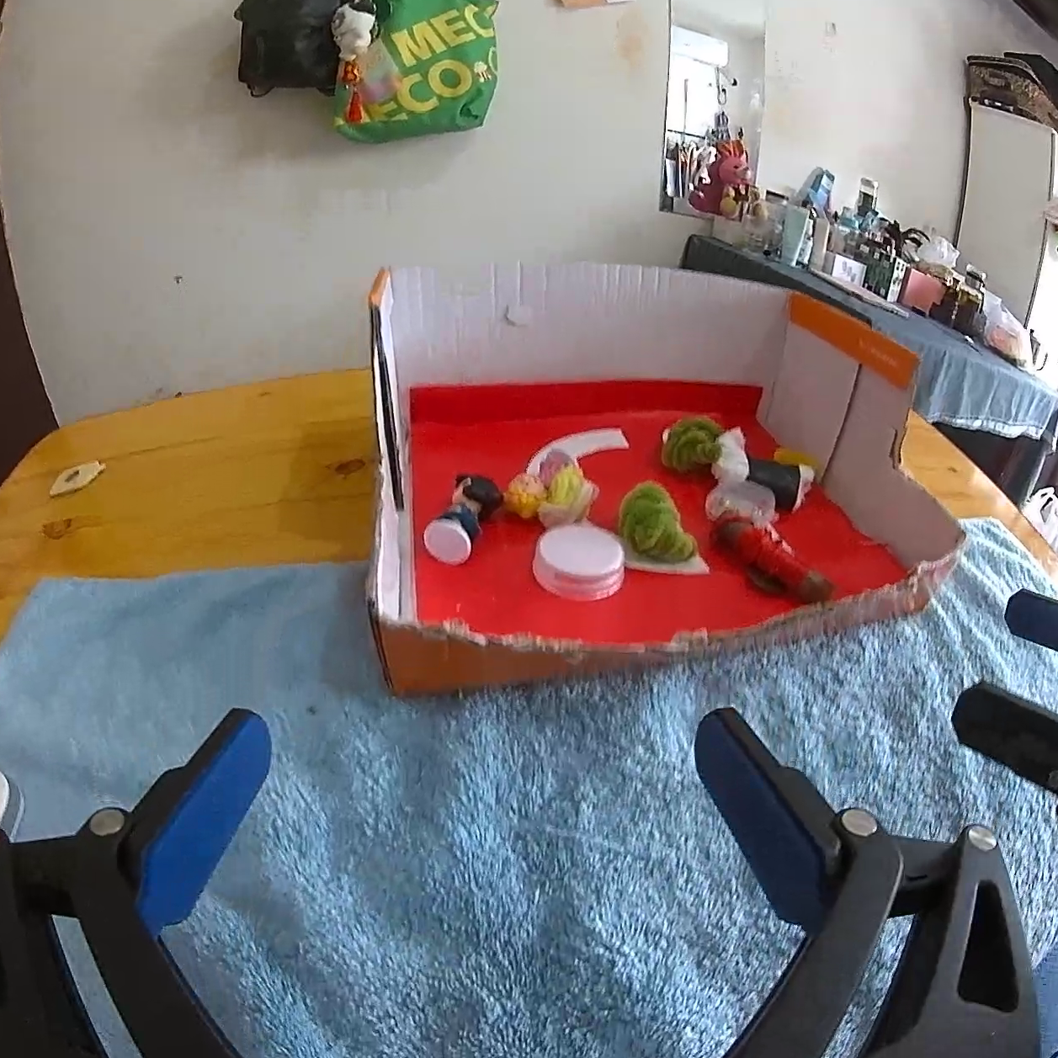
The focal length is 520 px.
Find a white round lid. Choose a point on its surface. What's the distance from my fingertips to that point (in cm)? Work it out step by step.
Where the fingertips would meet: pixel (481, 699), depth ≈ 13.1 cm
White round lid: pixel (580, 561), depth ≈ 21.4 cm
Ahead = object depth - fingertip depth = 21.4 - 13.1 = 8.3 cm
Right of the fingertips ≈ 4.1 cm
Down from the fingertips ≈ -3.6 cm
Straight-line distance = sqrt(ahead^2 + right^2 + down^2) = sqrt(8.3^2 + 4.1^2 + (-3.6)^2) = 9.9 cm
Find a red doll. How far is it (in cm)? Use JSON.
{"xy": [767, 550], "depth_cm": 21.6}
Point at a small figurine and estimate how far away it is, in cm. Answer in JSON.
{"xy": [459, 515], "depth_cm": 23.0}
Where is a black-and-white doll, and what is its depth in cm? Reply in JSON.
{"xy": [774, 475], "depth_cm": 26.0}
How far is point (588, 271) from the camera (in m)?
0.277
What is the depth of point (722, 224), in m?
1.033
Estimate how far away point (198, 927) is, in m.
0.115
